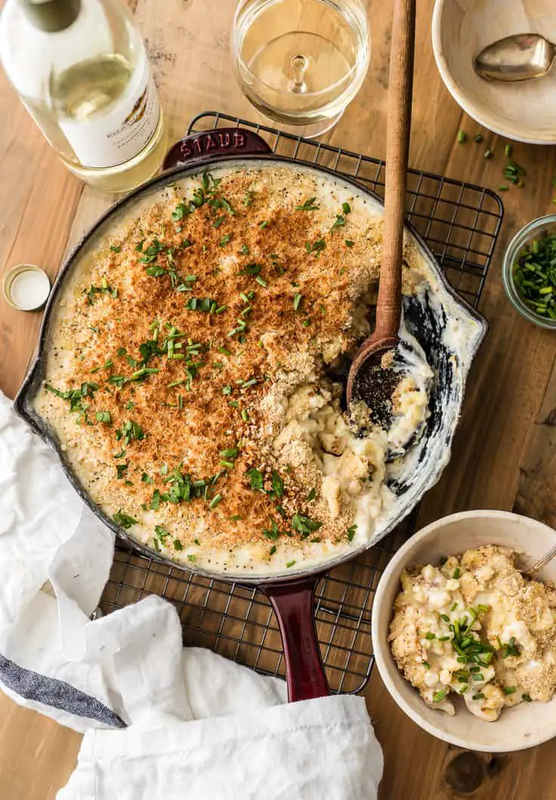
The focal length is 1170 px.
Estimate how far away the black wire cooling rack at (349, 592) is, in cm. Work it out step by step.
Opposite edges: (353, 151), (210, 648)
Real span ≈ 35.2 cm
Apparent span = √((353 − 210)² + (648 − 151)²) = 517 px
Depth = focal length × real span / apparent span = 1170 × 35.2 / 517 = 79.7 cm
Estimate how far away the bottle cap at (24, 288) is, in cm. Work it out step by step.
Opposite edges: (2, 288), (50, 288)
Real span ≈ 3.3 cm
Apparent span = 50 − 2 = 48 px
Depth = focal length × real span / apparent span = 1170 × 3.3 / 48 = 80.4 cm
